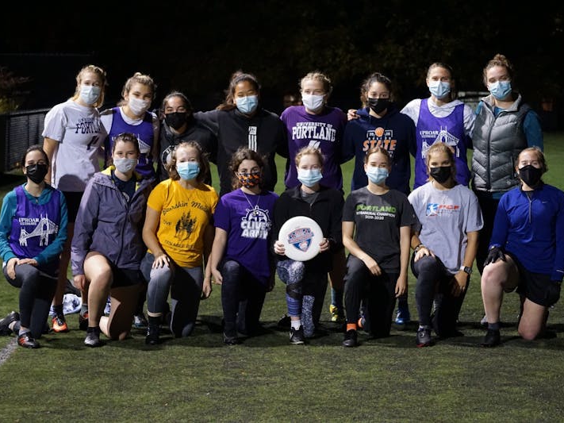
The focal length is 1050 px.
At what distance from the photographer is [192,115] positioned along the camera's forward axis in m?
8.42

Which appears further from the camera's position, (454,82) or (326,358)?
(454,82)

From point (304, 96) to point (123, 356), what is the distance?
265cm

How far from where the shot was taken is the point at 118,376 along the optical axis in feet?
22.1

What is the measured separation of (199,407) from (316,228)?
6.88 ft

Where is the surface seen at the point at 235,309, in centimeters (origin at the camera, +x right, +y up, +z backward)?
(-34, -71, -769)

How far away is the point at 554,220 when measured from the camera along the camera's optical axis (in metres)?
7.69

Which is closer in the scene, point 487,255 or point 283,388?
point 283,388

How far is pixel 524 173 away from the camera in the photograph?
7.64 meters

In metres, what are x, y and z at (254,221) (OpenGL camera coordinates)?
(-0.21, -0.07, -7.92)

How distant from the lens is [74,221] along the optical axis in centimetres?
822

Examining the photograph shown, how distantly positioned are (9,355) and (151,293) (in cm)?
109

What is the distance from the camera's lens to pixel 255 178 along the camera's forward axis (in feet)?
25.8

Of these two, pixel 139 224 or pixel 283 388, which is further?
pixel 139 224

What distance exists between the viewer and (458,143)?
8318 mm

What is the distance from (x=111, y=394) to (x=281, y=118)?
3.23 m

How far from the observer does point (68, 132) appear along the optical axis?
8200 millimetres

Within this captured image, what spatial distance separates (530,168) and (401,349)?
161 centimetres

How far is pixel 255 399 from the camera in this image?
6216 millimetres

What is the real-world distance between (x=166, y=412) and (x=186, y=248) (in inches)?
82.6

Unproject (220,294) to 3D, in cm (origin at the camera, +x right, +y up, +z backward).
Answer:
(-57, -77, -968)
